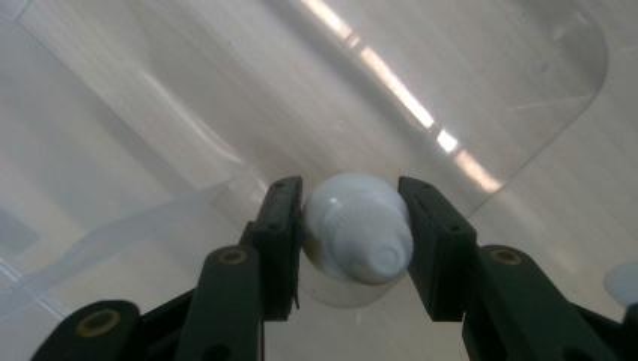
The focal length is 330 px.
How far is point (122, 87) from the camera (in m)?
0.15
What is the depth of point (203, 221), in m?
0.16
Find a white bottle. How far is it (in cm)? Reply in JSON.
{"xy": [357, 247], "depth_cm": 7.5}
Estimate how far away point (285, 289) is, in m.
0.07
